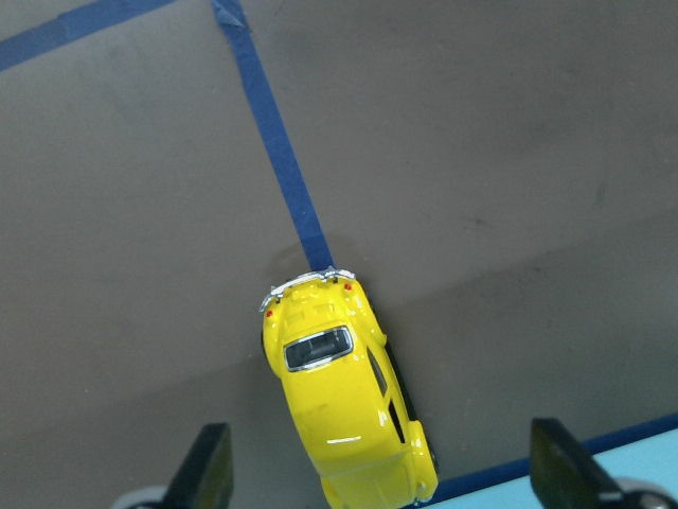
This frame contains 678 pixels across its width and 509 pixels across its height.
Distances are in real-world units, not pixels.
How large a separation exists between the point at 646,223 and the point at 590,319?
0.045 m

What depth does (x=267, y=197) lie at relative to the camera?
7.93 inches

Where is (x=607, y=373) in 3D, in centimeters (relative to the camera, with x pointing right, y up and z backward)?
(11.4, -5.1, -21.0)

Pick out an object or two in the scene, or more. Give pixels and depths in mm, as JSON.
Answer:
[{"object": "car", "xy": [344, 398], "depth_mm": 180}]

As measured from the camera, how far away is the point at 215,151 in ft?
0.650

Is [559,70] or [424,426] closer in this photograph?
[559,70]

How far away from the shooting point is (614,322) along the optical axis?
0.674ft

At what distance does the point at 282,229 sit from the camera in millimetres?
204

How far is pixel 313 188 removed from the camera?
0.655ft

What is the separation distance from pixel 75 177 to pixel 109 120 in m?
0.028

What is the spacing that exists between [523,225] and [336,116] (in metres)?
0.087

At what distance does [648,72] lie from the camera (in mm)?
184

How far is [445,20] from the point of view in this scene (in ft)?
0.604

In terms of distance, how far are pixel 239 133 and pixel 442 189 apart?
84mm

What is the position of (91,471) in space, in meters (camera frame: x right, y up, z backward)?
(-0.118, -0.103, -0.233)

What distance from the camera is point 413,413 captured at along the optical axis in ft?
0.714
